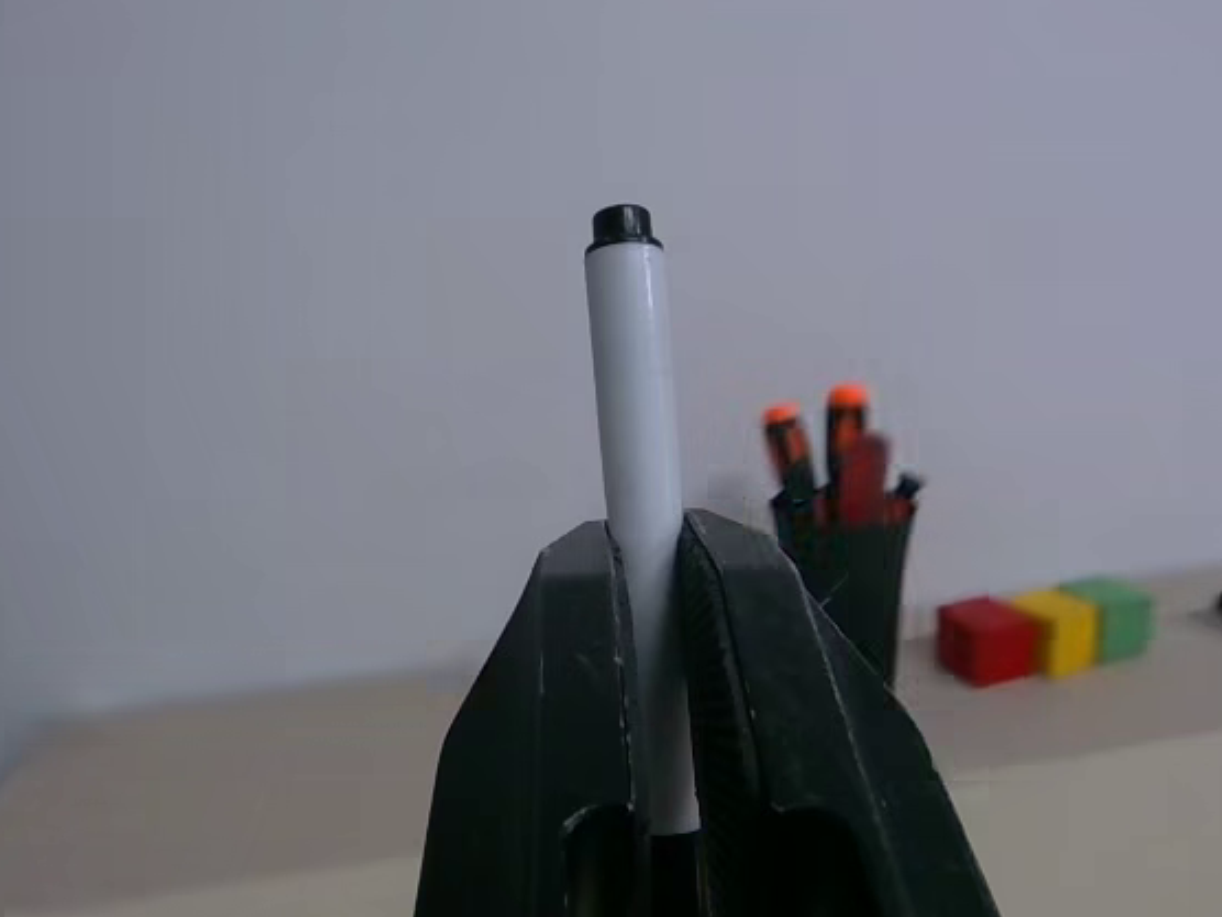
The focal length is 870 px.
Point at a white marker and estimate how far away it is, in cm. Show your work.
Position in the image: (627, 300)
Edge pixels: (620, 205), (672, 832)
Apparent size = √((672 - 620)² + (832 - 205)²) = 629 px
Real size ≈ 6.7 cm
Depth = focal length · real size / apparent size = 870 · 6.7 / 629 = 9.3 cm
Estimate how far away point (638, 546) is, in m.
0.093
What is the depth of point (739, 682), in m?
0.067
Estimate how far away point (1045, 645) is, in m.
0.514
